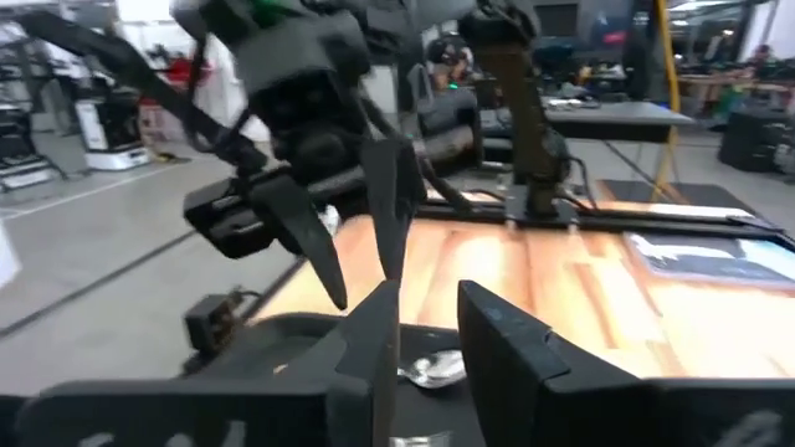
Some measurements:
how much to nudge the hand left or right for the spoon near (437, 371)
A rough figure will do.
right 0.03 m
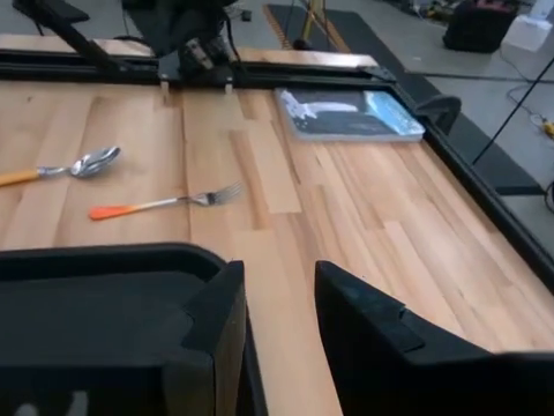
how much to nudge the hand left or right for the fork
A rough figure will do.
left 0.06 m
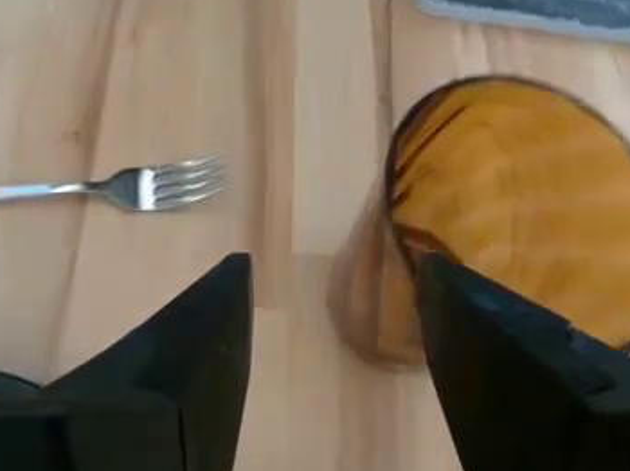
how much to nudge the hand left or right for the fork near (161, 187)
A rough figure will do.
left 0.07 m
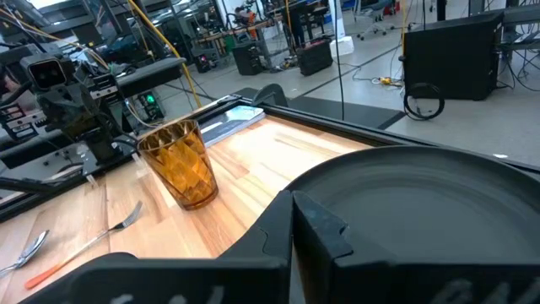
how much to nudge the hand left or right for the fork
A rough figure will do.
left 0.33 m
